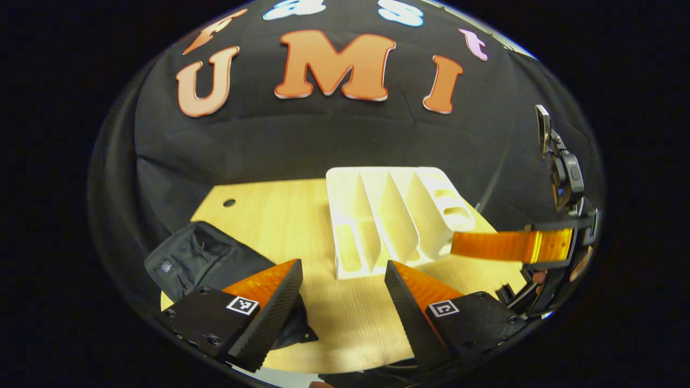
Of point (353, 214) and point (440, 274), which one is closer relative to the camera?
point (440, 274)

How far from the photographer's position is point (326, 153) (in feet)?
2.242

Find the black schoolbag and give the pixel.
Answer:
(194, 258)

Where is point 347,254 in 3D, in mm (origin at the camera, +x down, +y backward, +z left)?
(164, -421, -12)

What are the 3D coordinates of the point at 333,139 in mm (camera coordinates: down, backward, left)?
(-258, -643, 37)

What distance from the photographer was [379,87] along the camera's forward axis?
482 mm

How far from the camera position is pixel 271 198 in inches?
24.65

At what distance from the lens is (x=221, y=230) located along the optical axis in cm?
45.5

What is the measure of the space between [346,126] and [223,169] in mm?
581

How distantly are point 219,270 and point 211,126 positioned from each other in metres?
0.602

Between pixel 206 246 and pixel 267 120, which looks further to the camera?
pixel 267 120

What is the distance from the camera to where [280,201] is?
60.8 centimetres

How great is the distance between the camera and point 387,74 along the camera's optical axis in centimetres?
44.8

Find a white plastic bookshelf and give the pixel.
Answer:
(393, 221)

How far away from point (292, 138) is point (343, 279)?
571 millimetres

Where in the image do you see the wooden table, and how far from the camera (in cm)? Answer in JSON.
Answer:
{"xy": [280, 215], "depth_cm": 54.1}

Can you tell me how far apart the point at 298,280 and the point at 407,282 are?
9.4cm

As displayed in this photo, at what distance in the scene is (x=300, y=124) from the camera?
22.53 inches

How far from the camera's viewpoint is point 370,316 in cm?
27.9
